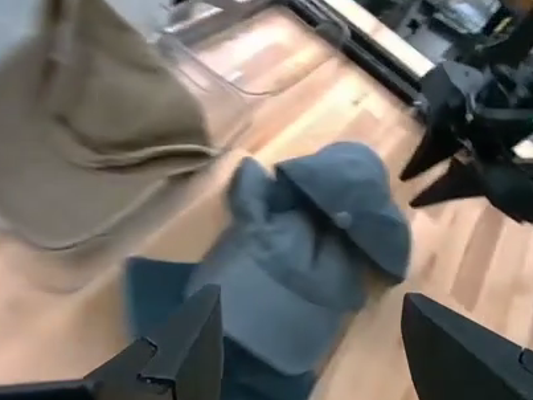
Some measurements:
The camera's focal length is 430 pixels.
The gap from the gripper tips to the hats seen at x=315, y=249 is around 35.0 cm.
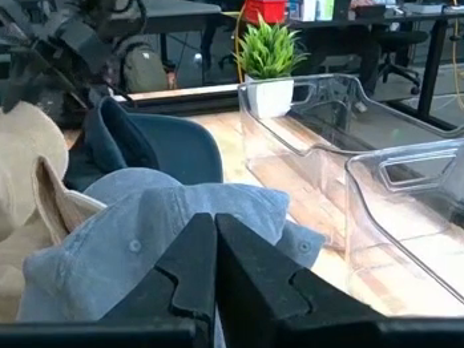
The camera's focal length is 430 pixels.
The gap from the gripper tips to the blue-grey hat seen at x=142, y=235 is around 15.8 cm.
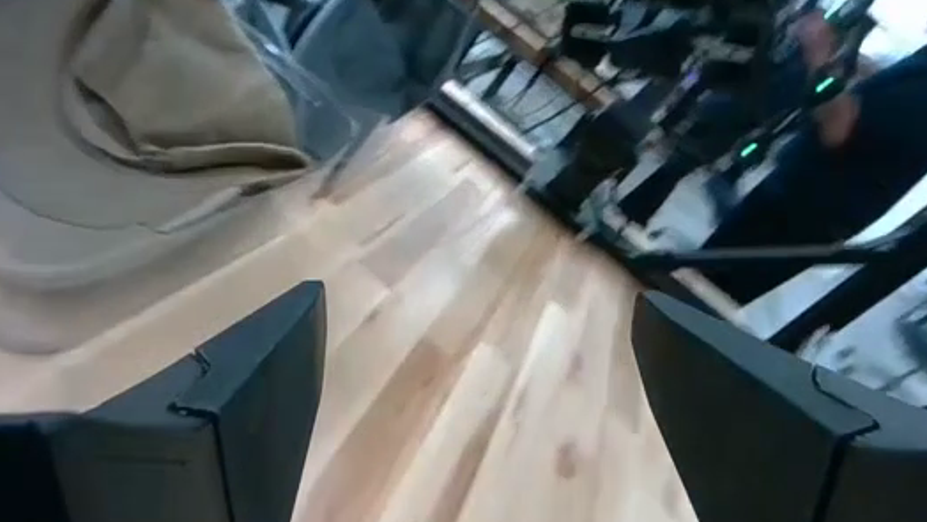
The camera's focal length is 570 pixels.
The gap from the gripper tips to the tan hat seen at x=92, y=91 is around 34.9 cm.
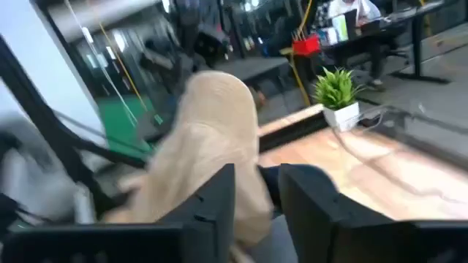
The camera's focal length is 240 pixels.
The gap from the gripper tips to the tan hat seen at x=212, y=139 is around 17.7 cm.
